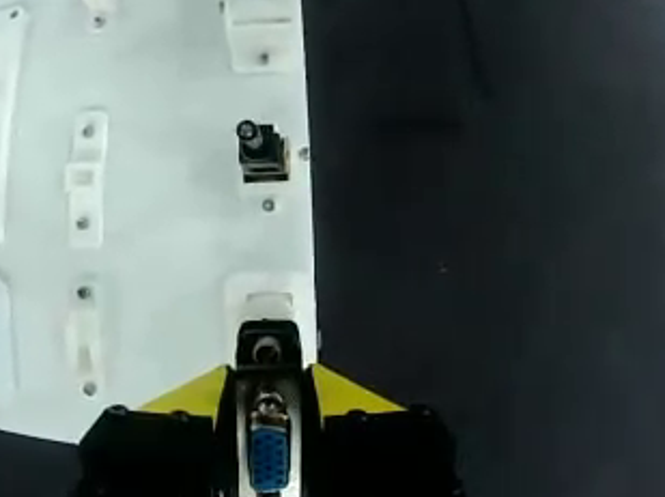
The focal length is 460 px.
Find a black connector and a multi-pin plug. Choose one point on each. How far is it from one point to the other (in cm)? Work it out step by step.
Black connector: pixel (261, 151), depth ≈ 15.6 cm
Multi-pin plug: pixel (265, 459), depth ≈ 8.7 cm
Offset across the image ≈ 7.3 cm
Depth offset = 15.6 - 8.7 = 6.9 cm
Straight-line distance = sqrt(offset across the image^2 + depth offset^2) = sqrt(7.3^2 + 6.9^2) = 10.0 cm
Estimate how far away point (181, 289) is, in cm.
17.7
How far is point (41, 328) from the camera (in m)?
0.175
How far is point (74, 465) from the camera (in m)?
0.172
